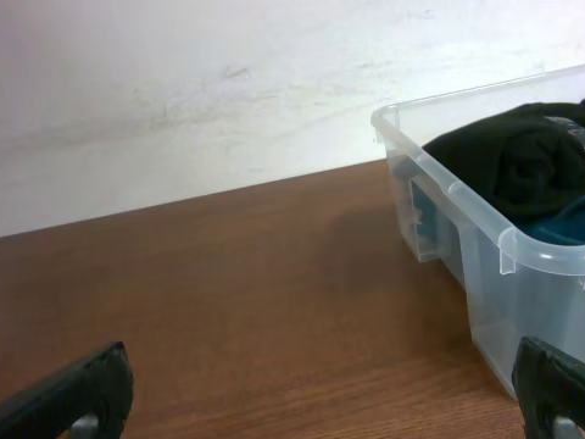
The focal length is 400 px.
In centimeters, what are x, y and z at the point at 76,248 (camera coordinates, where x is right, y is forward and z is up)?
(-30.2, 58.0, -4.0)

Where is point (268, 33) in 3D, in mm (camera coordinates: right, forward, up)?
(-31, 541, 253)

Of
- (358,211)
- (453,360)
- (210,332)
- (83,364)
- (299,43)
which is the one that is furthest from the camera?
(299,43)

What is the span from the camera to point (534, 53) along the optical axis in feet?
1.837

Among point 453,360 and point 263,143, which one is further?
point 263,143

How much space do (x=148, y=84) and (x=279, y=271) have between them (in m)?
0.338

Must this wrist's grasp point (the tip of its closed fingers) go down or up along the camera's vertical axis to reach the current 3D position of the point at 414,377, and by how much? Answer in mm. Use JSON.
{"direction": "down", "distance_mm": 80}

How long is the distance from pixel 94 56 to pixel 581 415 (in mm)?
630

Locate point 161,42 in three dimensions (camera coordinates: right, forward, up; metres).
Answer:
(-0.174, 0.543, 0.237)

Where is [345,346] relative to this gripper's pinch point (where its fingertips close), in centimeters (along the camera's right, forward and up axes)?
(3.6, 22.2, -6.9)

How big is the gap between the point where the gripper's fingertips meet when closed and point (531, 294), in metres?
0.158

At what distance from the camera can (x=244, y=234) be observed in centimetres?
51.0

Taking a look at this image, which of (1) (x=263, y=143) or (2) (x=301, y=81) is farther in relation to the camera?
(1) (x=263, y=143)

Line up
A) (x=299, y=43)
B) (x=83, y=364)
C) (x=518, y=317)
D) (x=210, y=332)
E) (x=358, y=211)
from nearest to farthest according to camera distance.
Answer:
1. (x=83, y=364)
2. (x=518, y=317)
3. (x=210, y=332)
4. (x=358, y=211)
5. (x=299, y=43)

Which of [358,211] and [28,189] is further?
[28,189]

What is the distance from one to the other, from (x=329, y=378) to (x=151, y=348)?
17.1 centimetres

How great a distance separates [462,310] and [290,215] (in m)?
0.266

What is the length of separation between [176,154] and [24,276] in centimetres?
25.5

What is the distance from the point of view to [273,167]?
631mm

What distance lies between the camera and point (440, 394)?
0.262 meters

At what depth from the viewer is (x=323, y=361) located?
1.016ft

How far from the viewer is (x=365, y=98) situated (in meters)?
0.585

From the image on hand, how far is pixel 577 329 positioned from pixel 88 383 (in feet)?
0.742

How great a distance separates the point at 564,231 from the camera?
241 mm

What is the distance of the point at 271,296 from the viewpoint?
0.392 metres

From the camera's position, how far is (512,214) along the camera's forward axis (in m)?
0.255

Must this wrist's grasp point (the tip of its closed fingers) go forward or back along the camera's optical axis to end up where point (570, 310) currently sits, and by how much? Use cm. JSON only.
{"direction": "forward", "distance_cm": 9.2}
